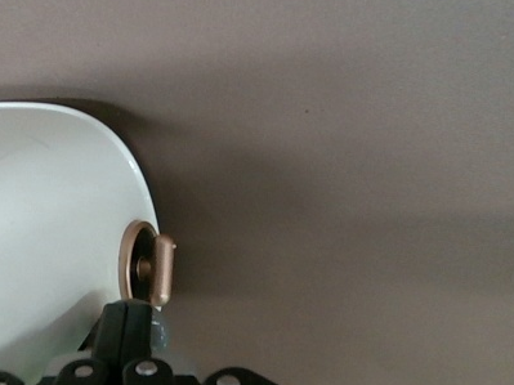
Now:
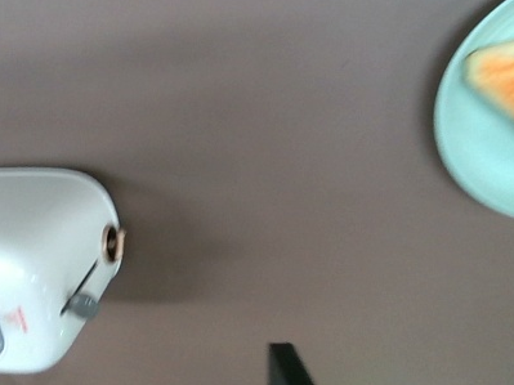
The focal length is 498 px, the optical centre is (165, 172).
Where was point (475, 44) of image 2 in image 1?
out of view
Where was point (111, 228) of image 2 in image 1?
[142, 232]
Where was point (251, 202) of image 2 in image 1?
[487, 172]
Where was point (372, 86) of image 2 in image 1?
out of view
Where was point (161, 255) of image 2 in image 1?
[249, 299]
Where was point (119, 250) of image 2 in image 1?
[161, 286]
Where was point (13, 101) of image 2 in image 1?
out of view
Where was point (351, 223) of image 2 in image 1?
out of view
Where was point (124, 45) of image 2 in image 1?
out of view
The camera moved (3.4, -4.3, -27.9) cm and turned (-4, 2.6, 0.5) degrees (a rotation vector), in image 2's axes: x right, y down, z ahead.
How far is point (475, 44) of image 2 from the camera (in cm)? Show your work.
Same point in image 1: out of view, so can't triangulate
Estimated depth ~ 36.6 cm
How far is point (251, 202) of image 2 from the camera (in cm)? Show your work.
Same point in image 1: (487, 172)
Lens distortion: small
Without the rotation = (487, 172) rotated by (4, -2.6, -0.5) degrees = (456, 135)
Parallax in x = 456 - 251 = 205 px
Pixels from centre = 456 - 165 = 291 px
Depth = (focal length * move right - pixels from centre * move ahead) / parallax = (498 * 3.4 - 291 * (-27.9)) / 205 = (1693.2 - (-8118.9)) / 205 = 9812.1 / 205 = 47.9 cm
